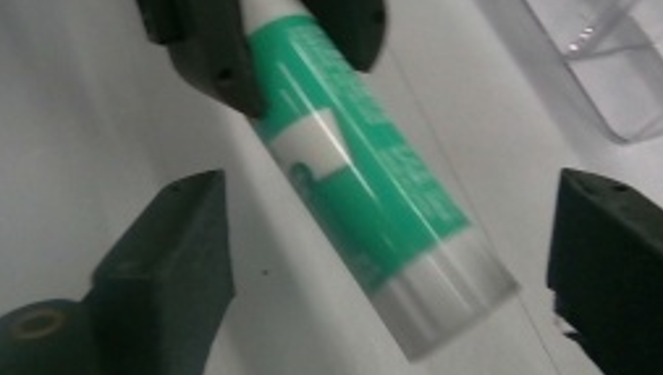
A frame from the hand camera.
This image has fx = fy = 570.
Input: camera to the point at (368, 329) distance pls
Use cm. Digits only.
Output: 16.3
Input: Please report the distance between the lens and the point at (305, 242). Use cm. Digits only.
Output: 17.0
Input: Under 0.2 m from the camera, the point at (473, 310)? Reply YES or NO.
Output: YES
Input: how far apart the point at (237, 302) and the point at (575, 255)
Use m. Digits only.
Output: 0.095
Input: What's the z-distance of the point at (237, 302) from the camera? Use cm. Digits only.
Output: 15.7
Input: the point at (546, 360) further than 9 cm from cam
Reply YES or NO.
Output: YES
